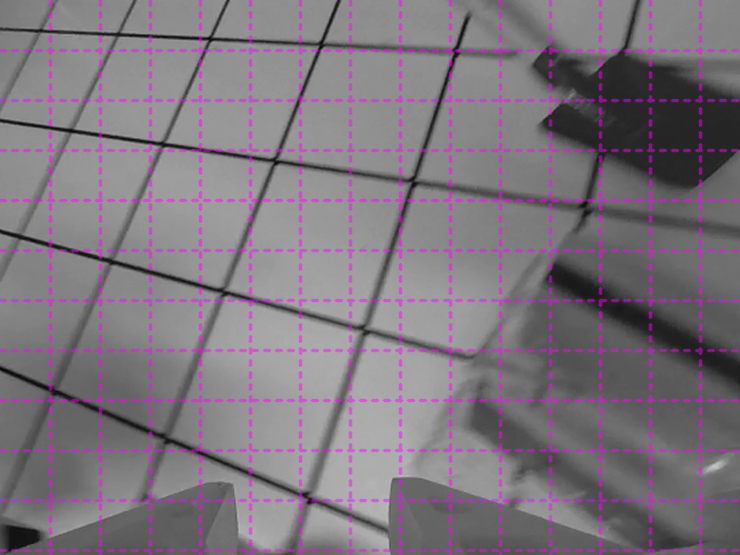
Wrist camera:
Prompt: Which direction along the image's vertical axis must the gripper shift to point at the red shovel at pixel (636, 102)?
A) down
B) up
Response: B

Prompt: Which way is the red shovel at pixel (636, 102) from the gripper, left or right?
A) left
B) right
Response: B

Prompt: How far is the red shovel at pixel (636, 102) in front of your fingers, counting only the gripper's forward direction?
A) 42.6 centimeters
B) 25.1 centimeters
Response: B

